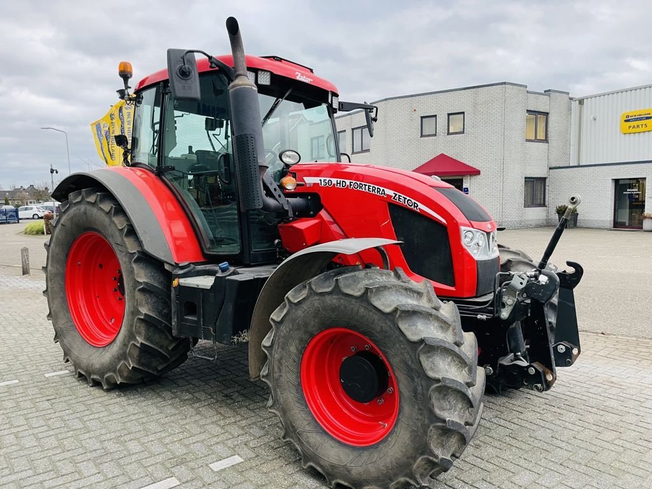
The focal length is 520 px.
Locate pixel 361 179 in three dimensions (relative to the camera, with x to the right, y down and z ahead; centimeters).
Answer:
(26, -46, 370)

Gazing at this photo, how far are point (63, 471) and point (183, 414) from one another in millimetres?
934

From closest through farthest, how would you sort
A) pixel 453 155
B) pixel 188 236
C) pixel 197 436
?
1. pixel 197 436
2. pixel 188 236
3. pixel 453 155

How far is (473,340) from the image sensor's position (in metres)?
2.86

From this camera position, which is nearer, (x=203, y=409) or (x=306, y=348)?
(x=306, y=348)

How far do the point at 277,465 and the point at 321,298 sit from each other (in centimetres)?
107

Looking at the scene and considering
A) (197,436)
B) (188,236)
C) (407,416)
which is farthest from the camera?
(188,236)

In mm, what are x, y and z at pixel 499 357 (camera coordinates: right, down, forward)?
(1171, 763, 3477)

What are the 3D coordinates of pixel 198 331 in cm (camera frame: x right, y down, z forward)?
(-94, 64, 378)

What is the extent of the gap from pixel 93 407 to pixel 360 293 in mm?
2557

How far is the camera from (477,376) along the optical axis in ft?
9.03

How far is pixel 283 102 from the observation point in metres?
4.12

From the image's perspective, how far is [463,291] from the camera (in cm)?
342

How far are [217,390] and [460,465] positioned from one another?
2116mm

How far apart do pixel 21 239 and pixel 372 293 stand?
26.9 metres

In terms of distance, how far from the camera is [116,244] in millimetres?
4125

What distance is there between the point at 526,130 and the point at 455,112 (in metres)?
3.43

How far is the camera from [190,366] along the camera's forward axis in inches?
196

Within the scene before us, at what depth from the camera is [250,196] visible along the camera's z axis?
3.39m

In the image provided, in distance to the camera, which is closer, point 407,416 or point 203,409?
point 407,416

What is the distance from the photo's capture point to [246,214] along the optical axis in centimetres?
393

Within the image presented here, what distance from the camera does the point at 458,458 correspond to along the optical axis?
101 inches
